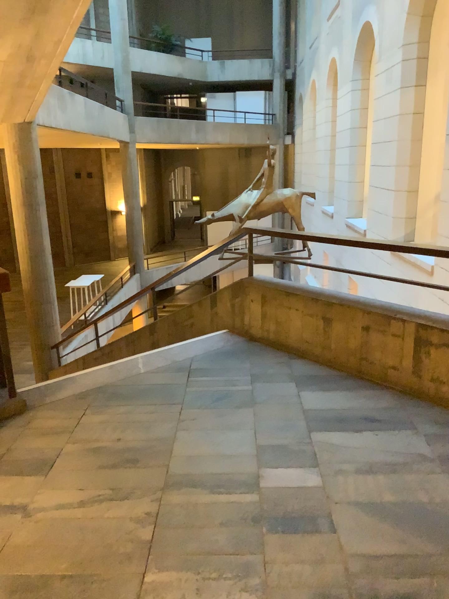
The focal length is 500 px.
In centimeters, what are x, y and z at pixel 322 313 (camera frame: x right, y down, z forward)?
(74, 15, 371)

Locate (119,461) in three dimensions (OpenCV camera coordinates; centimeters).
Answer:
(-54, 87, 257)

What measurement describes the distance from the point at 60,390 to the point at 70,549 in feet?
4.96

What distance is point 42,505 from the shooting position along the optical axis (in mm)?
2250

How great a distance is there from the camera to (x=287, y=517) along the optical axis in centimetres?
213

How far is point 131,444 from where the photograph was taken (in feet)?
8.91

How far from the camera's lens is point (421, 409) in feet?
9.77

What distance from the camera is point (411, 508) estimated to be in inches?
84.7

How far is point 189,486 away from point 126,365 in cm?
160

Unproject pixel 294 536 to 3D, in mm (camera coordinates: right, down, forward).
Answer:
(290, 988, 2023)

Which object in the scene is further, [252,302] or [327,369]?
[252,302]

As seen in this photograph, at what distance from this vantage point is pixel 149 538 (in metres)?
2.03

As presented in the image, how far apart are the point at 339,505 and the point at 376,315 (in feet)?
4.82

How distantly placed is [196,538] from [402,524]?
2.80 feet

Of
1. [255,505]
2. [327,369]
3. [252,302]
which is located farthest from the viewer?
[252,302]

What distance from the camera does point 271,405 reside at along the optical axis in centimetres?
312

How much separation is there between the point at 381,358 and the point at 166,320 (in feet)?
7.48

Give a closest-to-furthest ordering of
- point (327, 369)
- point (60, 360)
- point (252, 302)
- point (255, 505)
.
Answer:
1. point (255, 505)
2. point (327, 369)
3. point (60, 360)
4. point (252, 302)

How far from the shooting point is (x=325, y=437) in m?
2.73

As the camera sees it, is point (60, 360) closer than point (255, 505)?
No

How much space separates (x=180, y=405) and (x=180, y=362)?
692mm

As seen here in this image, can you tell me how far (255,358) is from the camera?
12.7 ft
